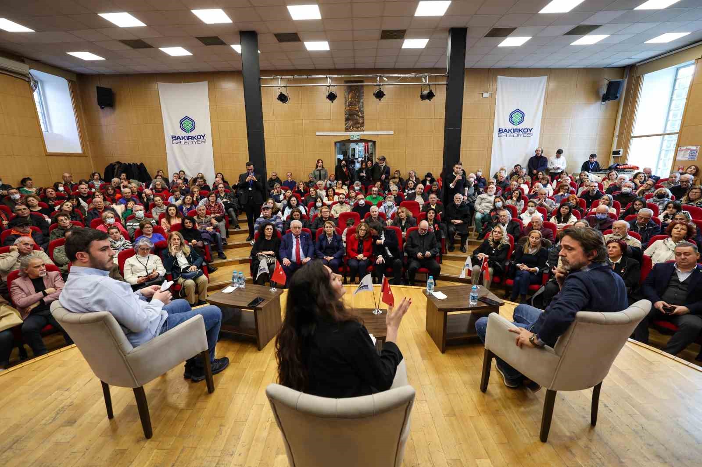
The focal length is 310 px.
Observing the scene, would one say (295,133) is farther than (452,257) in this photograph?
Yes

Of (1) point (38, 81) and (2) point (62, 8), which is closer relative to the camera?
(2) point (62, 8)

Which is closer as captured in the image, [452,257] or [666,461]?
[666,461]

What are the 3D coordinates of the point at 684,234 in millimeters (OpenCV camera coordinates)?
(3939, 8, 3666)

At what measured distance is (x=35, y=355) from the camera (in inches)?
126

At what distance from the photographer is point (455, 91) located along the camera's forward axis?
6.58 meters

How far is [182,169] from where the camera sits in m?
10.6

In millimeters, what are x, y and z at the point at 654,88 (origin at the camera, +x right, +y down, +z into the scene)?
(9158, -4384, 9359)

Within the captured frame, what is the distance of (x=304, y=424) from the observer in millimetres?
1146

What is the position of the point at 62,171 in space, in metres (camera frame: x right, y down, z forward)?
(-8.77, -1.87, 9.43)

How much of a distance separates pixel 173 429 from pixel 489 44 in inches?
371

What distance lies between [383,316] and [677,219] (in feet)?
13.1

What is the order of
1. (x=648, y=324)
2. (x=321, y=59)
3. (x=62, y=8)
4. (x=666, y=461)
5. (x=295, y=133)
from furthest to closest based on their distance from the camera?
1. (x=295, y=133)
2. (x=321, y=59)
3. (x=62, y=8)
4. (x=648, y=324)
5. (x=666, y=461)

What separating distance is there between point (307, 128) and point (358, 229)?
6800 mm

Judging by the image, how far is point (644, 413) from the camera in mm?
2234

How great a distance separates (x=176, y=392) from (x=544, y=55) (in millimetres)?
11170

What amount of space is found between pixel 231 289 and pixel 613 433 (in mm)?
3530

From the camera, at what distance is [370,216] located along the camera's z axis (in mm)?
5715

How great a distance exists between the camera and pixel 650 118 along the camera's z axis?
952cm

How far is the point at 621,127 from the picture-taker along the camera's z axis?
10266 mm

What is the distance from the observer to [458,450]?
6.49 feet

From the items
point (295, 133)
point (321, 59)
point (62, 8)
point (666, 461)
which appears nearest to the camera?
point (666, 461)

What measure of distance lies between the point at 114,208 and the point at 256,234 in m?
3.35
